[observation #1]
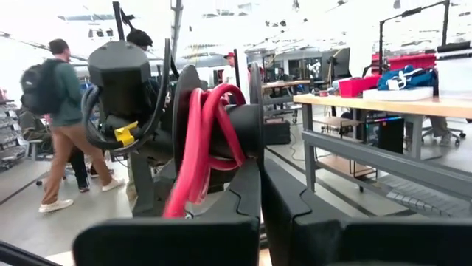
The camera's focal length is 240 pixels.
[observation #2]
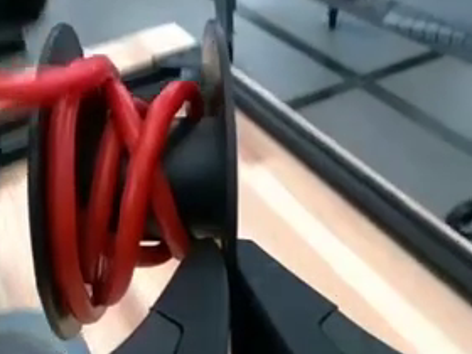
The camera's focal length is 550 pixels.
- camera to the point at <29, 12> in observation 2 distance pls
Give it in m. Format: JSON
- {"answer_m": 0.18}
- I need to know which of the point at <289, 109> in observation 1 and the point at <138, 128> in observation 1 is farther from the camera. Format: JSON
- {"answer": "point at <289, 109> in observation 1"}
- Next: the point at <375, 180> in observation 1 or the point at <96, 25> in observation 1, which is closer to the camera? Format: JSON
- {"answer": "point at <375, 180> in observation 1"}
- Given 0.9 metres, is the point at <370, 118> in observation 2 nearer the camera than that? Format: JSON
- {"answer": false}
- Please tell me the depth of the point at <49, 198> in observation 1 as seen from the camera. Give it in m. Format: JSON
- {"answer_m": 2.66}
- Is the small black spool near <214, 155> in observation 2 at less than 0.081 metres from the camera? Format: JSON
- {"answer": false}
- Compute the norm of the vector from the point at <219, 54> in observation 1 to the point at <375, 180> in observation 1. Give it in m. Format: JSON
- {"answer_m": 4.35}
